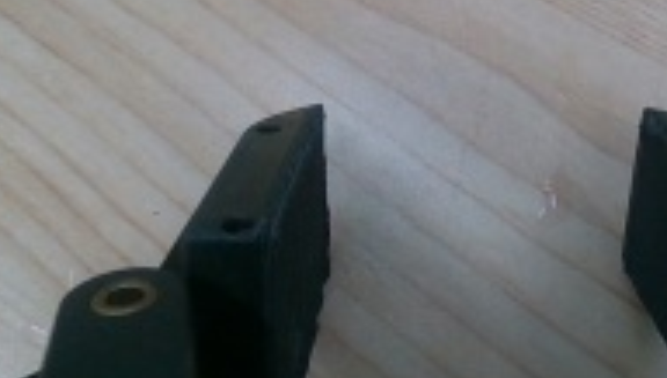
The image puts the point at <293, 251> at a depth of 8 centimeters.
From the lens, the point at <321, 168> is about 9 centimeters away.
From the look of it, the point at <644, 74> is 12 centimeters from the camera.
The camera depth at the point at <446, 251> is 11 centimeters.
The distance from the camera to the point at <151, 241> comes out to 12 centimeters.
